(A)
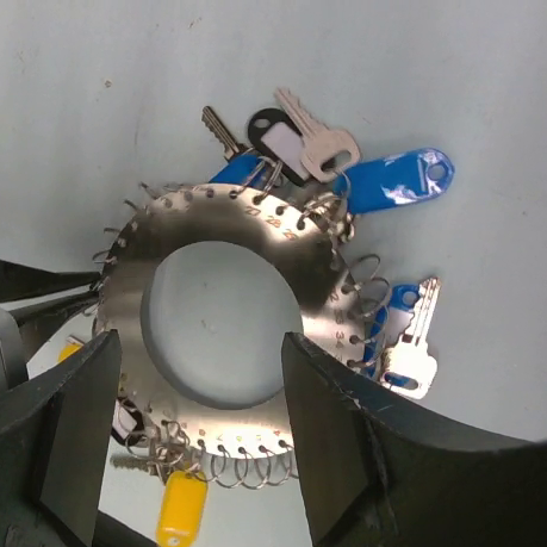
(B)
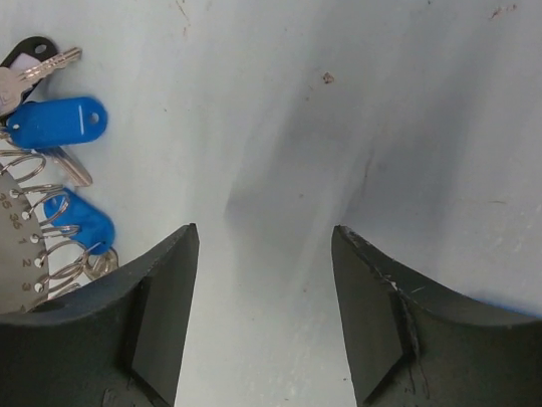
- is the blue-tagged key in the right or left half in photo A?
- Right
